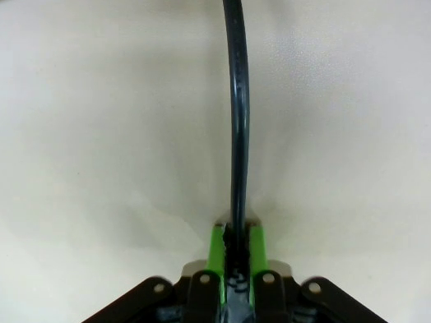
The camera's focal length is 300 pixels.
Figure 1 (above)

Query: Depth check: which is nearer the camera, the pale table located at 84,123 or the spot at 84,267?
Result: pale table located at 84,123
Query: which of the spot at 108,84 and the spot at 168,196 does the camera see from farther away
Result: spot at 168,196
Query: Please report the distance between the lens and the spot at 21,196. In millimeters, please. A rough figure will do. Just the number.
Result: 156
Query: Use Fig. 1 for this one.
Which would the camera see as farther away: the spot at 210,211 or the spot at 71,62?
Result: spot at 210,211
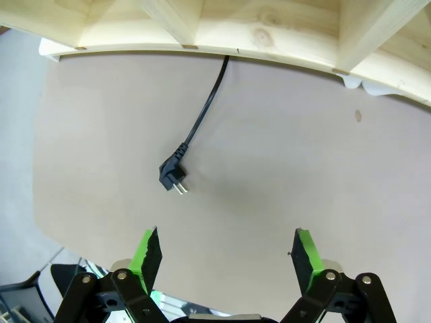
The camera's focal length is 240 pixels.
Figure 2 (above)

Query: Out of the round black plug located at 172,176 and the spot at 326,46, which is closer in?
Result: spot at 326,46
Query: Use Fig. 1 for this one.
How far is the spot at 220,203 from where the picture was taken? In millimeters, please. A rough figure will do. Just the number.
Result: 147
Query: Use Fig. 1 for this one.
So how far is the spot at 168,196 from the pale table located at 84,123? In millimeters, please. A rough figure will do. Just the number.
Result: 55
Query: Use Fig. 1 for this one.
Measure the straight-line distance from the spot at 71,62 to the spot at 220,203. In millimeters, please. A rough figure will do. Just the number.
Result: 100
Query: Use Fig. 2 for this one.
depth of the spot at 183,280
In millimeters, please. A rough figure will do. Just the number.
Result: 380
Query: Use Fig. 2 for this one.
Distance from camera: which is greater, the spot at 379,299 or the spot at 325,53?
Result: spot at 325,53
